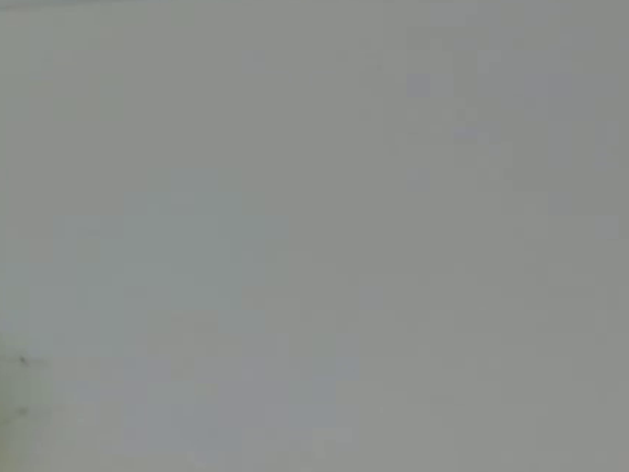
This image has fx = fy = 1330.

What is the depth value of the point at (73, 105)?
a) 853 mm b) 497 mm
b
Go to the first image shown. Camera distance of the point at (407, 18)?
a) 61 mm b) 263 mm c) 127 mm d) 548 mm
d
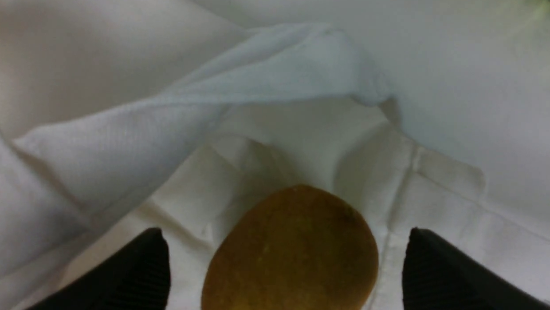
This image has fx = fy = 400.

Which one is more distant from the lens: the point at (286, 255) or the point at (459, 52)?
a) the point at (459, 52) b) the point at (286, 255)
a
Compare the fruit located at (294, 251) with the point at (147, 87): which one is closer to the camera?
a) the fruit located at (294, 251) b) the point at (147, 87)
a
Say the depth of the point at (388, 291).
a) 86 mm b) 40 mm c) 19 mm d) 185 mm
d
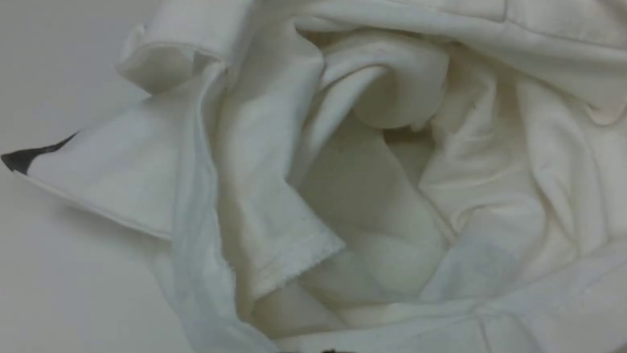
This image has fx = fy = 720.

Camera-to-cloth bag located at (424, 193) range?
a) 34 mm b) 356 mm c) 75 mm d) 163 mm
b
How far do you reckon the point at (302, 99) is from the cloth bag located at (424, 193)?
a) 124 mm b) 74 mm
a
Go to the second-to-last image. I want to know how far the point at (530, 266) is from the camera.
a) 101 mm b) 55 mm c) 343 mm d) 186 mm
d
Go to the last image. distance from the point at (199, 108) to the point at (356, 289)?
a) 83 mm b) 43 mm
a
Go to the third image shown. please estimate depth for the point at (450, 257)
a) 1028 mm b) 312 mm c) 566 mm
b
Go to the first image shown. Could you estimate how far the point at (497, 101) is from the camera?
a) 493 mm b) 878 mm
a
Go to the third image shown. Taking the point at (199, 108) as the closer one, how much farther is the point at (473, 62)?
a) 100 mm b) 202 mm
a
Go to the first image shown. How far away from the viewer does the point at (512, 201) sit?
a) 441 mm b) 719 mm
a
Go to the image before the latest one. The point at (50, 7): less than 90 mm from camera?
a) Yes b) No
b
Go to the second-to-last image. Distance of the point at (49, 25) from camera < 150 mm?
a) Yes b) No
b
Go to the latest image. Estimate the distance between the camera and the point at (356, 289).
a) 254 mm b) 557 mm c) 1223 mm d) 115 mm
a
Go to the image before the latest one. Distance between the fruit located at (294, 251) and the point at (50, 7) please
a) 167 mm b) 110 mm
a
